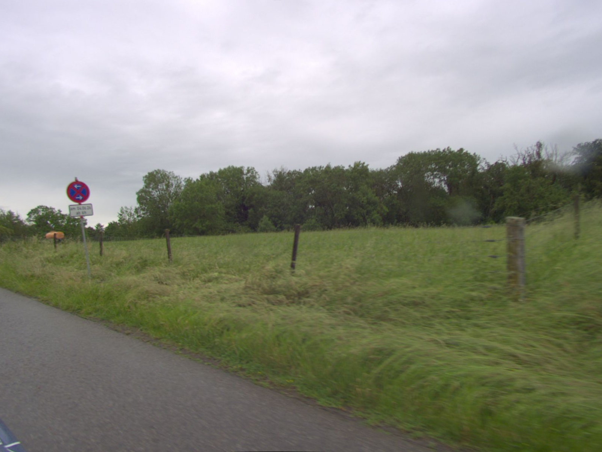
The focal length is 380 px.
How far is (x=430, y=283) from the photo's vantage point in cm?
534

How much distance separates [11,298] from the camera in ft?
28.2

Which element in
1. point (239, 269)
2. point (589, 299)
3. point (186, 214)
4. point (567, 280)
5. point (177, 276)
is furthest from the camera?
point (186, 214)

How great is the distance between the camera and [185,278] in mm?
8669

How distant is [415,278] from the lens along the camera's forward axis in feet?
19.1

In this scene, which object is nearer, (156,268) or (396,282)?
(396,282)

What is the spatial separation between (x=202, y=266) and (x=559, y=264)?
7.10m

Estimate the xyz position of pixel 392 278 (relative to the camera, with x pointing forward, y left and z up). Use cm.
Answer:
(603, -143, -81)

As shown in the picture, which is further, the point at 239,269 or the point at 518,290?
the point at 239,269

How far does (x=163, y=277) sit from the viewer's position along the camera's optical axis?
815 centimetres

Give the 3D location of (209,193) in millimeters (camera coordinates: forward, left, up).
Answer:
(74050, 18276, 6262)

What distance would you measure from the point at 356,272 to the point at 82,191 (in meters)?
8.08

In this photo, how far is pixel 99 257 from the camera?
1322 centimetres

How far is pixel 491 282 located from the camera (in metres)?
5.31

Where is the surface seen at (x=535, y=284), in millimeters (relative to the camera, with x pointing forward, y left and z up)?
(4907, -2945, -712)

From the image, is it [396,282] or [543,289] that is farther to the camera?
[396,282]

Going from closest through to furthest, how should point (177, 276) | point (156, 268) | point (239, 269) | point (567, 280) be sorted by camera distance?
point (567, 280), point (239, 269), point (177, 276), point (156, 268)

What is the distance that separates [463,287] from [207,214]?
70.1m

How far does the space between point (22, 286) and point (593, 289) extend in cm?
1214

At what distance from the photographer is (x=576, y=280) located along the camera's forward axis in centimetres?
488

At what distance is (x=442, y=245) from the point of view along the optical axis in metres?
10.7

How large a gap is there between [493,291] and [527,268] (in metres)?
0.49

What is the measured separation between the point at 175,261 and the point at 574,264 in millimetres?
8539
